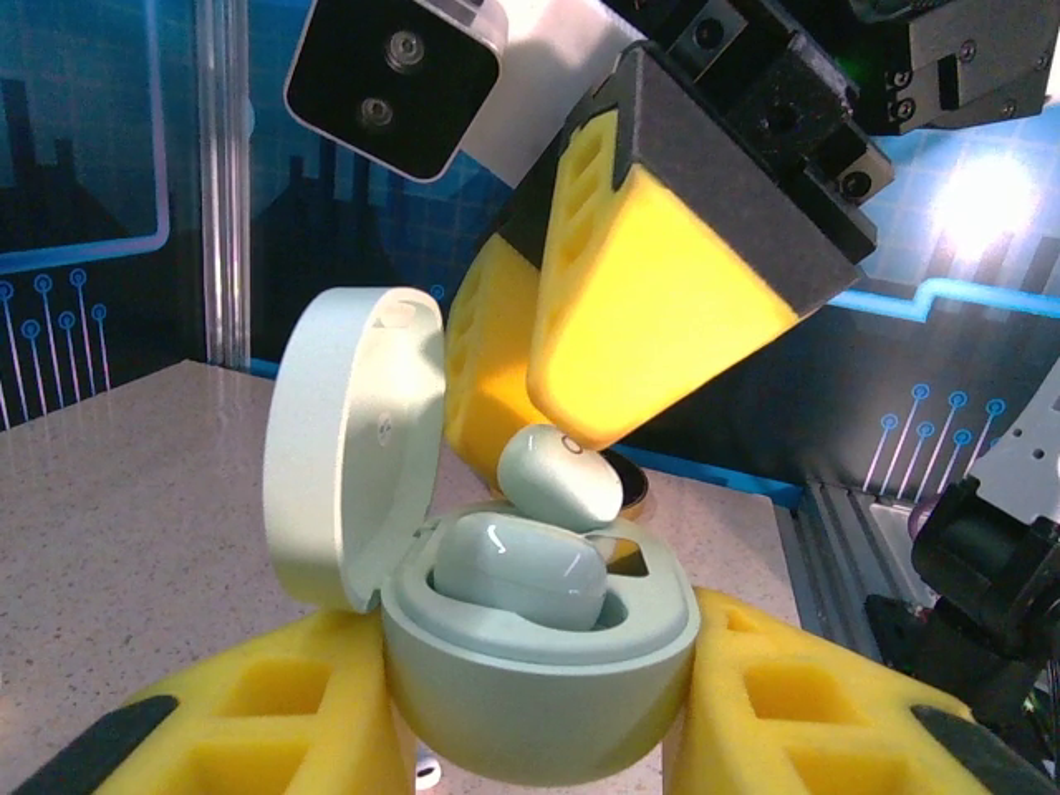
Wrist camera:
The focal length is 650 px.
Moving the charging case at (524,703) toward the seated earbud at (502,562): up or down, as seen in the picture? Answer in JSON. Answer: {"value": "up"}
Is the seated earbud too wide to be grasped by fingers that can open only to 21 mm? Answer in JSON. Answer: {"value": false}
